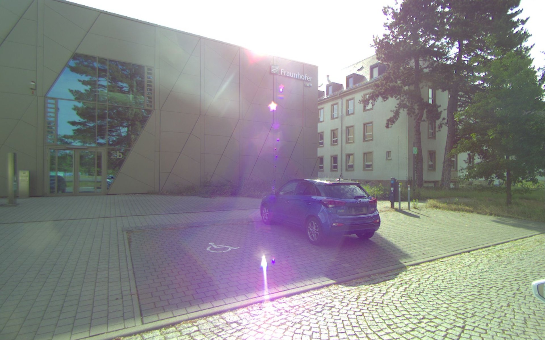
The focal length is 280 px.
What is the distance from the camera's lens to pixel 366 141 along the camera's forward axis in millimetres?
33612

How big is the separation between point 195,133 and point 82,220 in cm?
1069

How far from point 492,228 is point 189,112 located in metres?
16.2

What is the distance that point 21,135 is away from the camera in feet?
45.2

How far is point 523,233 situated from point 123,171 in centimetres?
1776

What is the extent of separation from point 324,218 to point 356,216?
82cm

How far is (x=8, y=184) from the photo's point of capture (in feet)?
36.0

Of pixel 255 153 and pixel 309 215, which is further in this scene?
pixel 255 153

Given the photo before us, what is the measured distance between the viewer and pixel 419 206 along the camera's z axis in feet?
43.4

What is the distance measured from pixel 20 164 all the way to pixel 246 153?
482 inches

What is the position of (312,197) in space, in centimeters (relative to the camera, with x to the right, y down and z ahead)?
(88, 57, 657)

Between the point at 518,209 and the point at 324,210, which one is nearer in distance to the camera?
the point at 324,210

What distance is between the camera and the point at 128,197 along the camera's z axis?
13806mm

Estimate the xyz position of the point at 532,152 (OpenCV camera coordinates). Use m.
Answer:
(11.01, -0.81, 11.92)

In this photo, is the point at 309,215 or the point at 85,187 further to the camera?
the point at 85,187

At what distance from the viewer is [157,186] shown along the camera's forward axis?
1694cm

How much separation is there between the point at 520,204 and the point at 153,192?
17.8 m

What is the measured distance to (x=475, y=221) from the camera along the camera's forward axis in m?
9.58

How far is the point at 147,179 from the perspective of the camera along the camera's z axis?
54.6 feet

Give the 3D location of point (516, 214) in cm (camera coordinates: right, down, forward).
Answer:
(959, 163, 1107)

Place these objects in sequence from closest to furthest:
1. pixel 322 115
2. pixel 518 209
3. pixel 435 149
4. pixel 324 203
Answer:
1. pixel 324 203
2. pixel 518 209
3. pixel 435 149
4. pixel 322 115

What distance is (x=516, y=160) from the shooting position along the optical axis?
40.7ft

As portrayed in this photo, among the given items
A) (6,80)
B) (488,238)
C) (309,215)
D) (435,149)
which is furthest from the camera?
(435,149)
